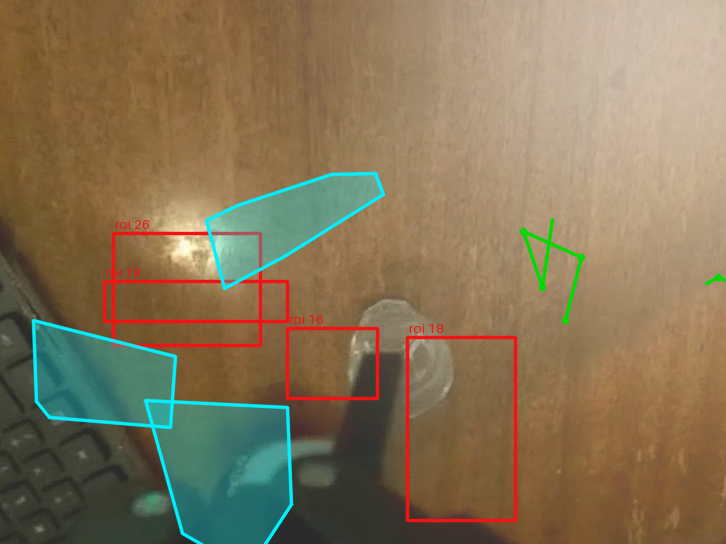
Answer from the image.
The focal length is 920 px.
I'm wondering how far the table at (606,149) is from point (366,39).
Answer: Straight line: 5.5 inches.
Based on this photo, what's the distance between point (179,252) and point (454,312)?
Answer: It comes to 5.8 inches.
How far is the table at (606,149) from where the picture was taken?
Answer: Roughly 18.9 inches from the viewpoint.
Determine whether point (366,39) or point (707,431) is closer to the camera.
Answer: I'd say point (366,39).
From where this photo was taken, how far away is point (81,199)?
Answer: Looks like 18.7 inches.
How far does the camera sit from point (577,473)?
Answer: 21.1 inches.
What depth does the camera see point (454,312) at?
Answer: Looks like 19.8 inches.
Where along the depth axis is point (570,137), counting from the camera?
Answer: About 18.8 inches from the camera.
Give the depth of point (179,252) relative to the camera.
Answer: Around 19.1 inches.
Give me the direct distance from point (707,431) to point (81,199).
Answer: I get 14.8 inches.
